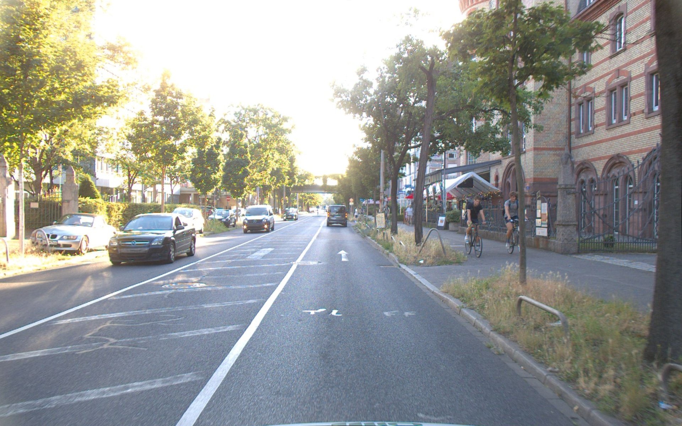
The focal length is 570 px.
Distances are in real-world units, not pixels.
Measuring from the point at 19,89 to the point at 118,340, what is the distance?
12.2m

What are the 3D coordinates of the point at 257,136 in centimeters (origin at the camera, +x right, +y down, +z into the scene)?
(-1143, -893, 7335)

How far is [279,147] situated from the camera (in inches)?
2733

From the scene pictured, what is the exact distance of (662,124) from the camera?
2273 centimetres

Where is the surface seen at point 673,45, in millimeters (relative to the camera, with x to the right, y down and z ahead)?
(2831, -1354, 4967)

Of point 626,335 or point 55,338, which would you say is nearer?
point 626,335

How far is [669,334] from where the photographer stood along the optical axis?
4.91 metres

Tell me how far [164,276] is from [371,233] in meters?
21.6

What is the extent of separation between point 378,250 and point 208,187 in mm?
20113

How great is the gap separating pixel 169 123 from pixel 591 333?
27058mm

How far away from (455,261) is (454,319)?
27.9 ft

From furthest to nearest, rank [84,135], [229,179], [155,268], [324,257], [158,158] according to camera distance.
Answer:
[229,179], [84,135], [158,158], [324,257], [155,268]

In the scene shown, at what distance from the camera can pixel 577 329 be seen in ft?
19.1

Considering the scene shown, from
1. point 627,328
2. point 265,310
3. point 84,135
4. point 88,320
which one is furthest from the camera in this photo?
point 84,135

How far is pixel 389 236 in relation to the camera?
89.5 feet

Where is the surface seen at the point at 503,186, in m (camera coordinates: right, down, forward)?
(10.17, -1.39, 37.08)

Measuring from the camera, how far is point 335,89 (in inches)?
1072

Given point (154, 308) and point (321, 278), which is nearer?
point (154, 308)

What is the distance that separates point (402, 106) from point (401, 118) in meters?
0.76

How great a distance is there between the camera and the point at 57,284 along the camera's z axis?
11.7 meters

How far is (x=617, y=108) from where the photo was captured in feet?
85.9

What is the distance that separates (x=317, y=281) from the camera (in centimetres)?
1239

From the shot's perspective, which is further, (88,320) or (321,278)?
(321,278)
